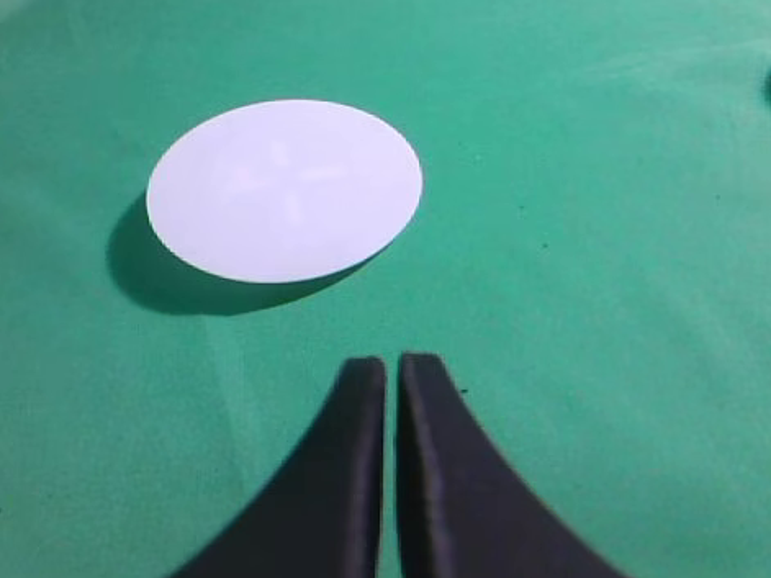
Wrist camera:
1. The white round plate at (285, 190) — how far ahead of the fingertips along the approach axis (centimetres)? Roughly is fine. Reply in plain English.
22 cm forward.
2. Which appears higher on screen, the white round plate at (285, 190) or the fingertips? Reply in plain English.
The white round plate at (285, 190) is higher in the photo.
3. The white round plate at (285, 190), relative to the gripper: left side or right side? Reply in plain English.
From what I can see, left.
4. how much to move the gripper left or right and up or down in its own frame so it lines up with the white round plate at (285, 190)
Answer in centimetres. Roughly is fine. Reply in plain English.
It's 4 cm left and 4 cm down.
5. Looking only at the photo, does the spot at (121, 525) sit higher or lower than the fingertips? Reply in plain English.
In the photo, the spot at (121, 525) appears lower than the fingertips.
